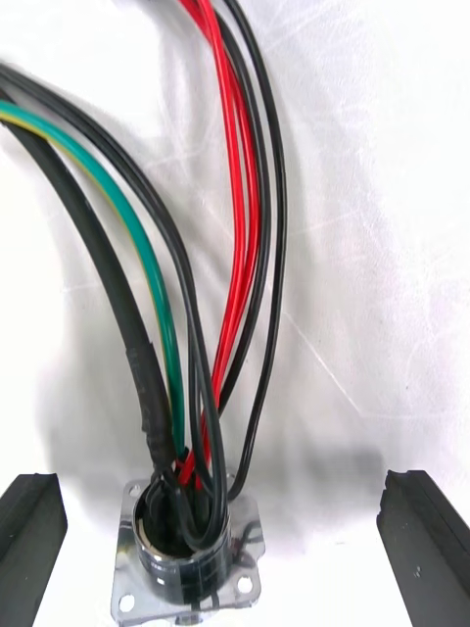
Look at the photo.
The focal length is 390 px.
In this image, the depth of point (199,183) is roughly 3.5in.
In this image, the depth of point (292,396) is roughly 3.8in.
In this image, the depth of point (277,523) is roughly 4.1in.
In this image, the depth of point (425,431) is roughly 3.8in.
